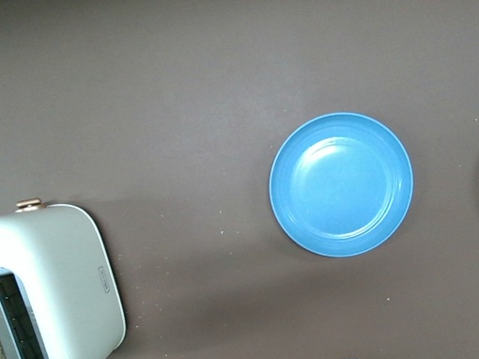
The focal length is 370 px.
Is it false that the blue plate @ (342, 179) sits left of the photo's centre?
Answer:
yes
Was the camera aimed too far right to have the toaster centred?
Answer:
yes
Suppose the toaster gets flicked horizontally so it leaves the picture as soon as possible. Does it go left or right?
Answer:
left
